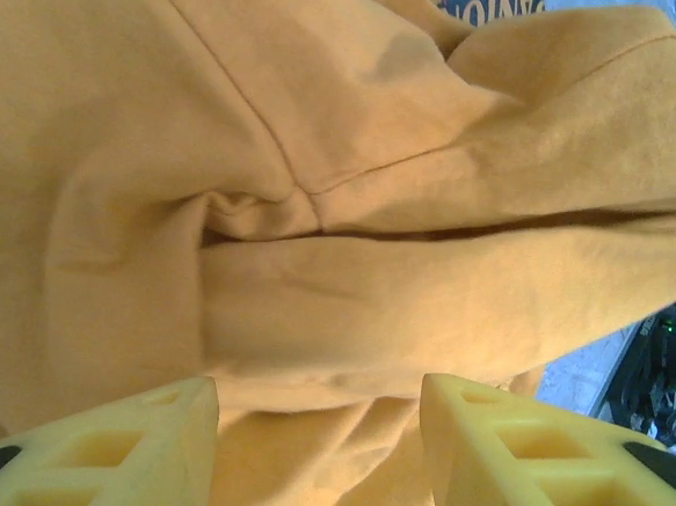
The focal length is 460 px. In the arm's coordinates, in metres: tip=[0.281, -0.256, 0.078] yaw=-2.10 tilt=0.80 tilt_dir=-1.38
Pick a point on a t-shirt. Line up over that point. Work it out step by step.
T-shirt: pixel (283, 125)
Going straight down, the gripper lands at: (251, 373)
Gap right in the picture ≈ 0.005 m
Gap up in the picture ≈ 0.062 m
Picture right, in the arm's axes = (cos(yaw), sin(yaw)) = (cos(-2.10), sin(-2.10)) = (-0.505, -0.863)
Picture up, in the arm's axes = (-sin(yaw), cos(yaw)) = (0.863, -0.505)
Move = gap right × picture right + gap up × picture up = 0.005 × (-0.505, -0.863) + 0.062 × (0.863, -0.505) = (0.051, -0.036) m
New position = tip + move = (0.281, -0.256) + (0.051, -0.036) = (0.332, -0.292) m
Length of the move = √(0.051² + (-0.036)²) = 0.062 m
Lined up to begin with (within 0.02 m)? 0.062 ≥ 0.02, so no
